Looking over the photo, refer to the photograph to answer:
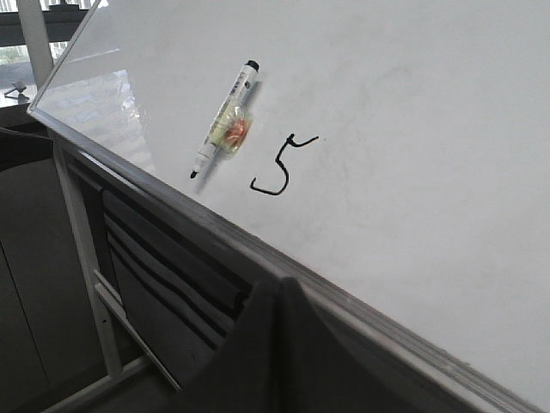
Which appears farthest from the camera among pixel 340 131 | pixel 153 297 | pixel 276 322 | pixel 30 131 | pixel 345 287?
pixel 30 131

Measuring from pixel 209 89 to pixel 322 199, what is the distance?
225mm

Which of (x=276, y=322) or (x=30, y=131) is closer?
(x=276, y=322)

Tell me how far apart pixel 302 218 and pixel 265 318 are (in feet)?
0.835

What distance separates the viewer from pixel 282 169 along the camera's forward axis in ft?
1.230

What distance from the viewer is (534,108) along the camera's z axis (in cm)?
26.8

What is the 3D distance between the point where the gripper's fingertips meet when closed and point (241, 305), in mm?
326

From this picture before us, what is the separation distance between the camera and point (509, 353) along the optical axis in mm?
230

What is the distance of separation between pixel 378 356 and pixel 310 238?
3.95 inches

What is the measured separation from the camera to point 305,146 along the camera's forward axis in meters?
0.369

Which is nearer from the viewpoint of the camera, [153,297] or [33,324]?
[153,297]

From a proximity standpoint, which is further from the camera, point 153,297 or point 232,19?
point 153,297

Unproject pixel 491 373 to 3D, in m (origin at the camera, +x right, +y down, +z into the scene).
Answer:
(0.116, 0.096, 0.230)

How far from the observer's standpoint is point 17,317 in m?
1.017

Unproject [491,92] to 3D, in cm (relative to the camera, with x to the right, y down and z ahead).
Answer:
(14.5, -7.1, 28.8)

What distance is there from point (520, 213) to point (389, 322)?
102 mm

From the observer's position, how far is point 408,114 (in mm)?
320

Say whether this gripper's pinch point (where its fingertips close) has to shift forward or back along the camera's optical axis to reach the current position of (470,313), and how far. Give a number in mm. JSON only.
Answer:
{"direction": "forward", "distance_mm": 130}

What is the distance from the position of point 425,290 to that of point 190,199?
0.256 metres

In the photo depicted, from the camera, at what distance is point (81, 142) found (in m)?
0.628

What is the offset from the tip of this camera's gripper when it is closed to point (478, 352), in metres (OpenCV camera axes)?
(0.111, 0.055, 0.121)

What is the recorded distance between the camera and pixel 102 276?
1.002 meters

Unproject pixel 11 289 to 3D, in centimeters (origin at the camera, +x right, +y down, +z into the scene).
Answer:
(-61.8, 21.3, 98.4)

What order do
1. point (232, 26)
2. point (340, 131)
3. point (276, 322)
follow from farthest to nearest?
point (232, 26)
point (340, 131)
point (276, 322)

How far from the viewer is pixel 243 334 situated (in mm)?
84

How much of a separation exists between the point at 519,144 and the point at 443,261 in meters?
0.086

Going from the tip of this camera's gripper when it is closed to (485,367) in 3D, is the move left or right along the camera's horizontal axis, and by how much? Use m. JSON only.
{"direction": "right", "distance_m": 0.113}
